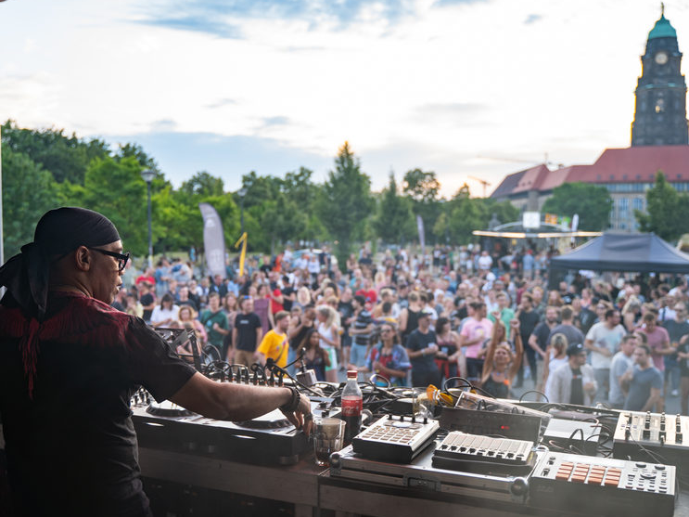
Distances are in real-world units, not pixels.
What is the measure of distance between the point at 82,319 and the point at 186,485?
1.27 metres

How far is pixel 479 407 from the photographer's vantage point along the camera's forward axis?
268cm

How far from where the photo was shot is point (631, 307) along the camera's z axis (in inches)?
379

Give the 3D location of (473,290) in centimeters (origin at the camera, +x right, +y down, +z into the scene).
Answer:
(201, 51, 1042)

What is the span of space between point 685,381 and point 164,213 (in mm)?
30022

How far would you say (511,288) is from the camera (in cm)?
1442

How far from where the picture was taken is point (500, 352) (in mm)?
6392

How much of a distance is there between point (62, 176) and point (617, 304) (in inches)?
1610

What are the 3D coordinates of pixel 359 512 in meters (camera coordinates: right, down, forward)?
(0.05, 0.86, 2.22)

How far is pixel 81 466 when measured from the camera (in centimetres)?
179

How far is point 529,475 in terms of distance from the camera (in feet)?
6.76

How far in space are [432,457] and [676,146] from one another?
90.3m

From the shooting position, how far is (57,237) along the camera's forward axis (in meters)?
1.85

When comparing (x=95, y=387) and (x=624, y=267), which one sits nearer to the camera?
(x=95, y=387)

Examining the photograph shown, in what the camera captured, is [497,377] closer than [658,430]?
No

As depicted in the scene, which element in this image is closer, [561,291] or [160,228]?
[561,291]

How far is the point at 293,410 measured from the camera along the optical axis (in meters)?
2.19

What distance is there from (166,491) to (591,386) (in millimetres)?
4819

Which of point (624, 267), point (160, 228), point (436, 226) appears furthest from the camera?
point (436, 226)

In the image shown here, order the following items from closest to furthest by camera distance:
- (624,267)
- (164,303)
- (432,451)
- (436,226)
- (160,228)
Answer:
(432,451), (164,303), (624,267), (160,228), (436,226)

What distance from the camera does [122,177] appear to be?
28.3 m

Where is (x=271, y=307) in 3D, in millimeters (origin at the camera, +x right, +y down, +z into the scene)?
(-1098, 734, 9700)

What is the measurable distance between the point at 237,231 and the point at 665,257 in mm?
30373
